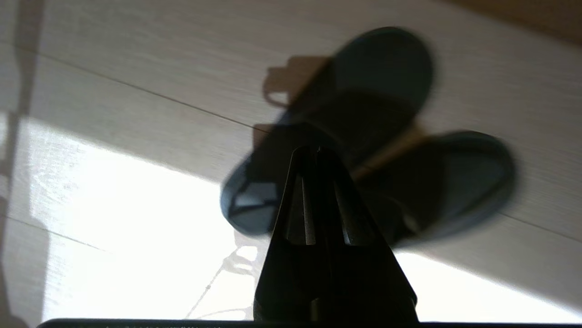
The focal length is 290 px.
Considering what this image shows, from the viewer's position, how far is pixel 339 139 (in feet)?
1.039

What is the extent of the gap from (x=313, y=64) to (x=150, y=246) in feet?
0.912

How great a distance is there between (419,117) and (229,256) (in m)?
0.264

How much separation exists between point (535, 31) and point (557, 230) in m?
0.218

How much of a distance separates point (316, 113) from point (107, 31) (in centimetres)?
24.5

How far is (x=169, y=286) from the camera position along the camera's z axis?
0.348 m

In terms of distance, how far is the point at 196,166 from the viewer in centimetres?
33.1

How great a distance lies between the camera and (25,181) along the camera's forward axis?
339 mm

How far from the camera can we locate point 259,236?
33.8cm

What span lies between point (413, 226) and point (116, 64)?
0.375 m

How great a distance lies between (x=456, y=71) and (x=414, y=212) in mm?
158

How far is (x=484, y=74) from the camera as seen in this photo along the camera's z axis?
0.311 metres

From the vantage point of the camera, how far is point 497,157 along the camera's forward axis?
1.046 feet

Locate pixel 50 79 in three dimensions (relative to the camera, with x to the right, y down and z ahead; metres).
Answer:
(-0.270, -0.094, 0.325)

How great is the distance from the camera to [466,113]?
315 millimetres

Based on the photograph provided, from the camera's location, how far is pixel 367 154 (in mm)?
320

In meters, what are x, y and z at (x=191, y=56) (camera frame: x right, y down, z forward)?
(-0.109, -0.117, 0.318)

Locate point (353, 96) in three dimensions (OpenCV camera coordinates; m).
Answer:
(0.066, -0.073, 0.317)
